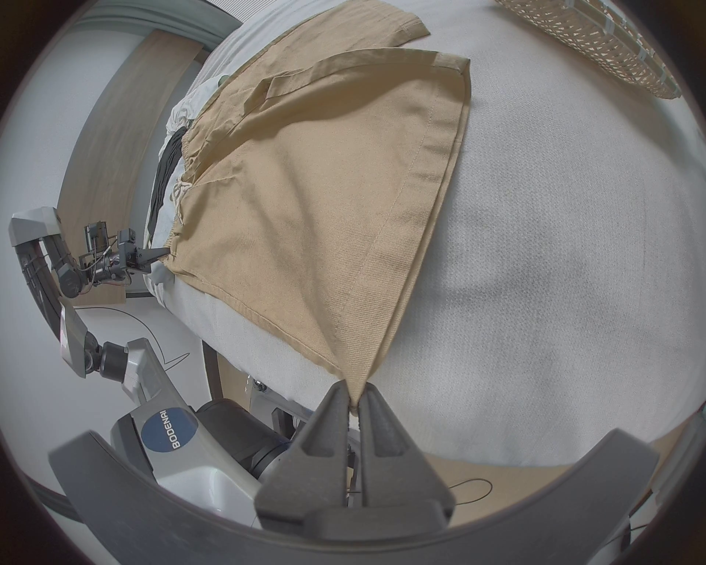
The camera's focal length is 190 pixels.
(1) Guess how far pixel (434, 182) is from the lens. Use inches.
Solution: It's 3.9 in away.
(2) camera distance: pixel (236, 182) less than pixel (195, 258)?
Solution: yes
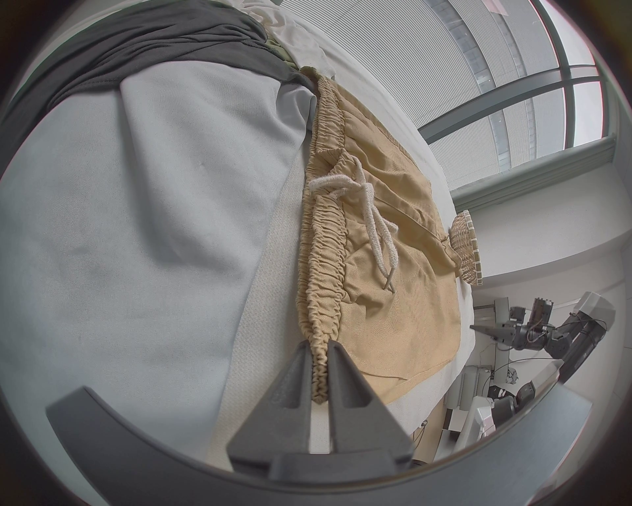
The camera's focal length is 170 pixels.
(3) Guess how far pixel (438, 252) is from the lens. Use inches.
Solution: It's 10.0 in away.
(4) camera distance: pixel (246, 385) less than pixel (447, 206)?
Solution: yes
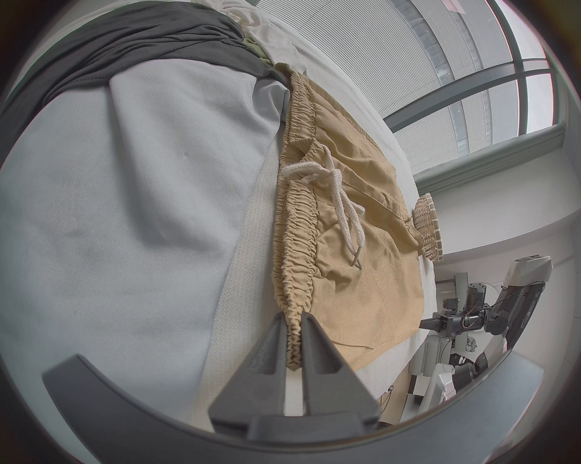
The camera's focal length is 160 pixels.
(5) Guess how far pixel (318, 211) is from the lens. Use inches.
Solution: It's 5.0 in away.
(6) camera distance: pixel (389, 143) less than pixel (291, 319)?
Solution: no
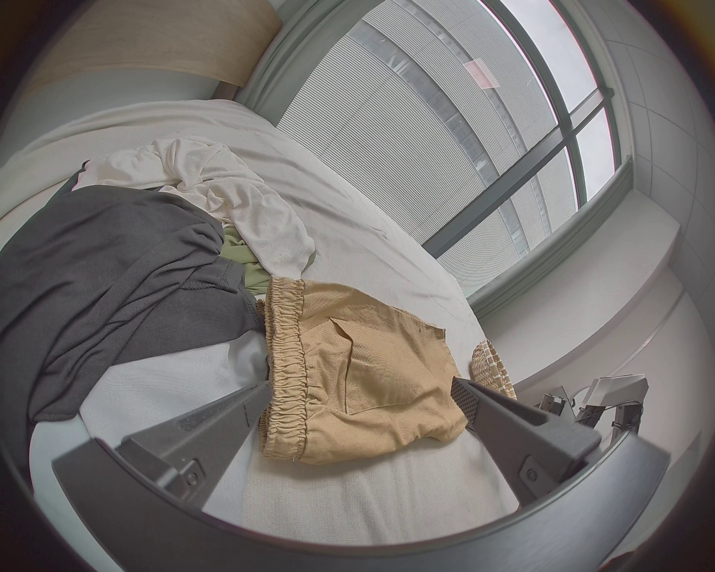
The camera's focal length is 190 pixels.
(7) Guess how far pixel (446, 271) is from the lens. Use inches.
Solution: It's 56.7 in away.
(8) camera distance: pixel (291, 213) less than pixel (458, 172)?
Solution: yes
